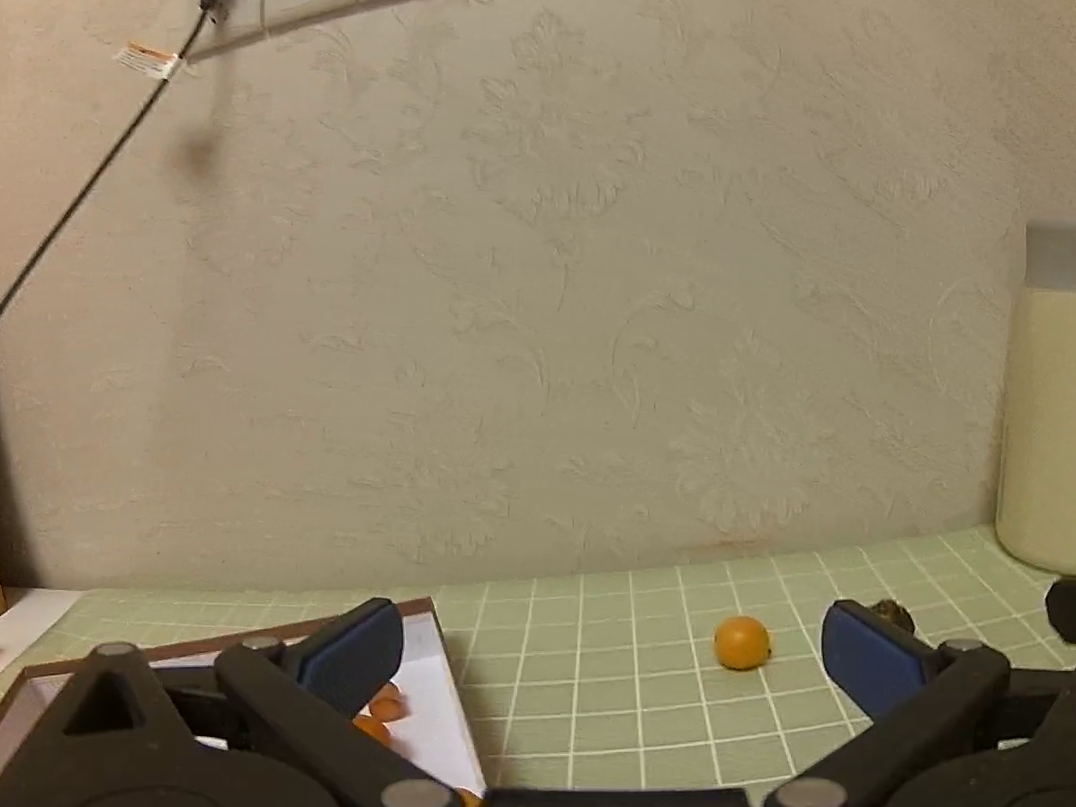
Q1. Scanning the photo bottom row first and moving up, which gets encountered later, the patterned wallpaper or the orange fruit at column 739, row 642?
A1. The patterned wallpaper.

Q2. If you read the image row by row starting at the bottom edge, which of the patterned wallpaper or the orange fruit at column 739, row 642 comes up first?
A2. The orange fruit.

